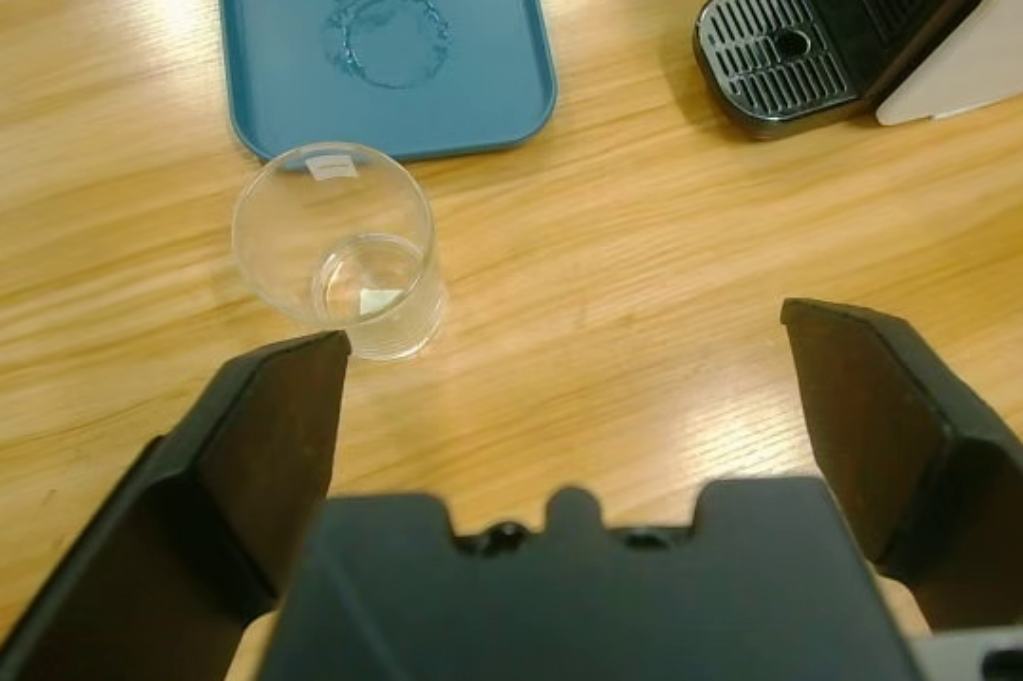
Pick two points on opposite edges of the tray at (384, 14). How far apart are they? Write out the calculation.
Real size ~ 17.2 cm
Edges: (223, 20), (541, 20)
Size in pixels = 541 - 223 = 318 px
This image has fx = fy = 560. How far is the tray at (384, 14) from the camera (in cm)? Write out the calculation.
Distance = focal length * real size / size in pixels = 560 * 17.2 / 318 = 30.3 cm
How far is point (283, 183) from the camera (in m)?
0.22
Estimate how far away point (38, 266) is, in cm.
27.4
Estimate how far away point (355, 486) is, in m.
0.27
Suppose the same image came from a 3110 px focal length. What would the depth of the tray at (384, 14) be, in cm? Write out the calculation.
Distance = focal length * real size / size in pixels = 3110 * 17.2 / 318 = 168.2 cm
